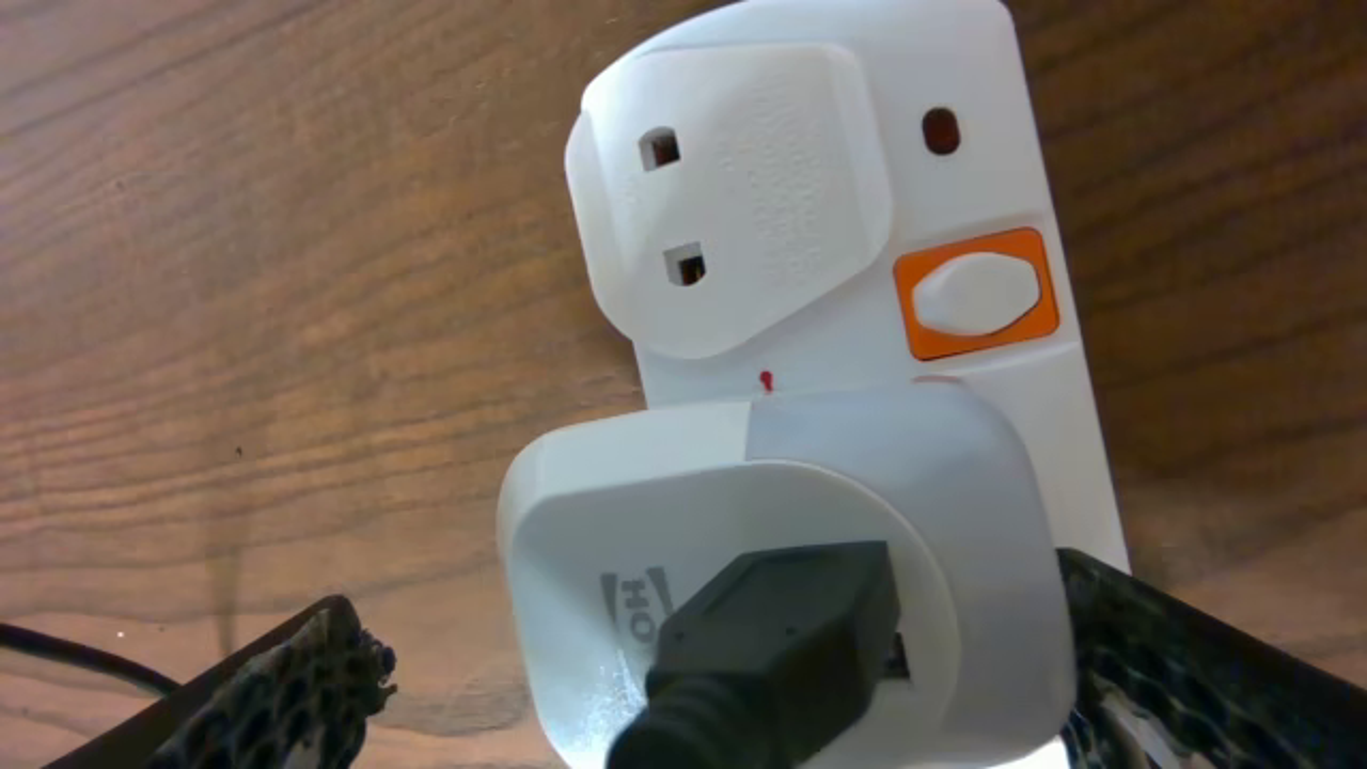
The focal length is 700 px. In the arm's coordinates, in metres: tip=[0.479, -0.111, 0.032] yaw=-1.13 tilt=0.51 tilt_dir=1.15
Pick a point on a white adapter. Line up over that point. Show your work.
White adapter: pixel (804, 163)
Where the gripper would land: (675, 635)
Gap right in the picture ≈ 0.015 m
Gap up in the picture ≈ 0.066 m
Picture right, in the arm's axes = (cos(yaw), sin(yaw)) = (cos(-1.13), sin(-1.13)) = (0.427, -0.904)
Picture up, in the arm's axes = (-sin(yaw), cos(yaw)) = (0.904, 0.427)
Move = gap right × picture right + gap up × picture up = 0.015 × (0.427, -0.904) + 0.066 × (0.904, 0.427) = (0.066, 0.015) m
Target = tip + move = (0.479, -0.111) + (0.066, 0.015) = (0.545, -0.096) m
Length of the move = √(0.066² + 0.015²) = 0.068 m
Lined up to begin with (within 0.02 m)? 0.068 ≥ 0.02, so no
